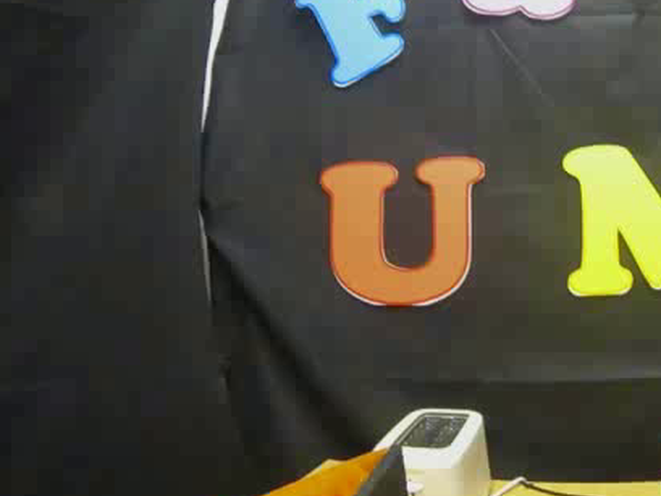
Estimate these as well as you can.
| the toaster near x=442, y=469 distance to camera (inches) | 22 |
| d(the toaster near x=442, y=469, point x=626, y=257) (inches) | 20 |
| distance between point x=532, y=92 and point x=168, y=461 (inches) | 41 |
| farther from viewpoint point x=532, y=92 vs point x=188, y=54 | point x=188, y=54 |
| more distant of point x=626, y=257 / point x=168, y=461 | point x=168, y=461 |
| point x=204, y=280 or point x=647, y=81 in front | point x=647, y=81 |
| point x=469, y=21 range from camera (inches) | 36 |
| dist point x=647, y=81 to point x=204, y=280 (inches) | 38 |
